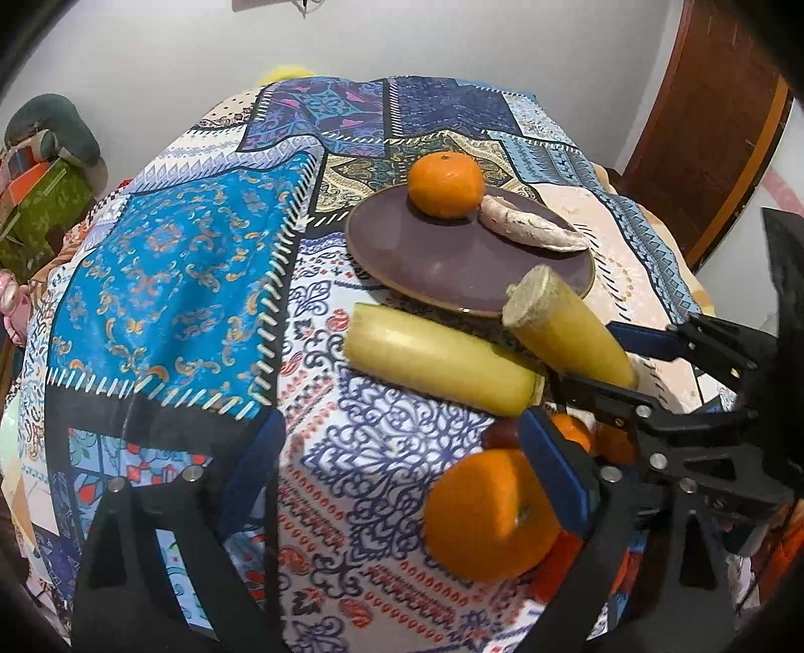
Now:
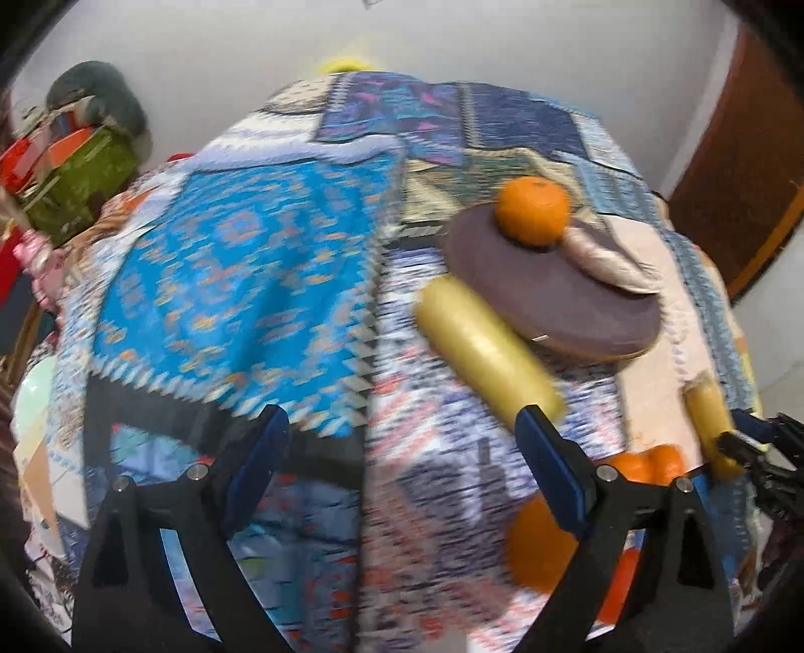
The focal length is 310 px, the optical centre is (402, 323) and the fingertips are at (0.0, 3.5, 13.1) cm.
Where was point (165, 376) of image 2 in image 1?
[107, 379]
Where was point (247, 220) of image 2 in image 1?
[171, 230]
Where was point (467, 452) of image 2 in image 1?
[370, 426]
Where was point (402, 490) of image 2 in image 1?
[309, 468]
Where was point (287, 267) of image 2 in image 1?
[202, 269]
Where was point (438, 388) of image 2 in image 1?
[336, 364]
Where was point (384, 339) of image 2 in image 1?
[287, 322]
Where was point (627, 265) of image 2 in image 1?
[547, 225]
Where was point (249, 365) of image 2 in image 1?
[171, 359]
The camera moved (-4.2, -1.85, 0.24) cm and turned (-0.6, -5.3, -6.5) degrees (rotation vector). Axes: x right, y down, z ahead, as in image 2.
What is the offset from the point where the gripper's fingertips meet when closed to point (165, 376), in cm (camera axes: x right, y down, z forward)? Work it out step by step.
In image 1: (107, 379)
Lens distortion: too large to triangulate
Depth by eye ≈ 14.8 cm
Right of the camera ≈ -14.7 cm
Down from the camera ≈ 3.3 cm
From the fingertips = (right, down, depth) - fingertips = (-14.7, 3.3, 14.8) - (0.0, 3.5, 13.1) = (-14.7, -0.2, 1.7) cm
Would closing now pinch that exact spot? no
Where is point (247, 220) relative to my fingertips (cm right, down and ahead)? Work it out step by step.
In image 1: (171, 230)
Lens distortion: too large to triangulate
Depth by eye ≈ 20.2 cm
Right of the camera ≈ -11.7 cm
Down from the camera ≈ -7.8 cm
From the fingertips = (right, down, depth) - fingertips = (-11.7, -7.8, 20.2) - (0.0, 3.5, 13.1) = (-11.7, -11.3, 7.1) cm
Would closing now pinch that exact spot? no
